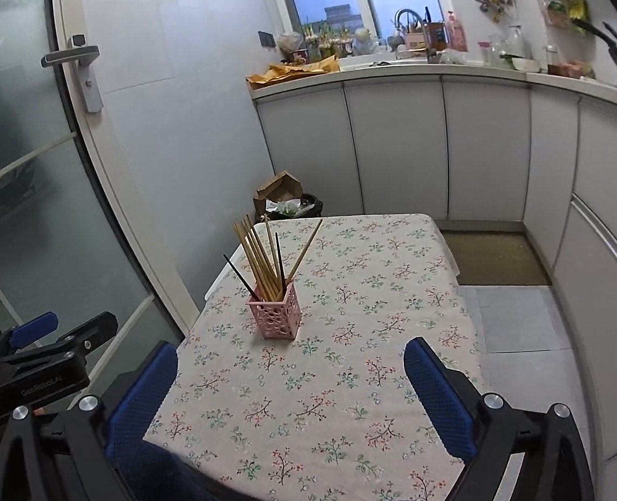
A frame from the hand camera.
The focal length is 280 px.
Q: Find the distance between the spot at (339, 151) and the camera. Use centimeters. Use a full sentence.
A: The distance between the lens and the spot at (339, 151) is 118.1 cm.
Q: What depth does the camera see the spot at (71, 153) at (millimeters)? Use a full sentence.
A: From the lens, the spot at (71, 153) is about 340 mm away.
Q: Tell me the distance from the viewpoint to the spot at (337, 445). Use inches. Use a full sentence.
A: Relative to the camera, the spot at (337, 445) sits at a depth of 13.2 in.
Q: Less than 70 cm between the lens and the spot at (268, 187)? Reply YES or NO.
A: NO
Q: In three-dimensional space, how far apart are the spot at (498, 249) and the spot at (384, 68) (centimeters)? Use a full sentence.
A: The spot at (384, 68) lies at a distance from the spot at (498, 249) of about 90.5 cm.
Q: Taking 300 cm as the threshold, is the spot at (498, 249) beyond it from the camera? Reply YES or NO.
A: NO
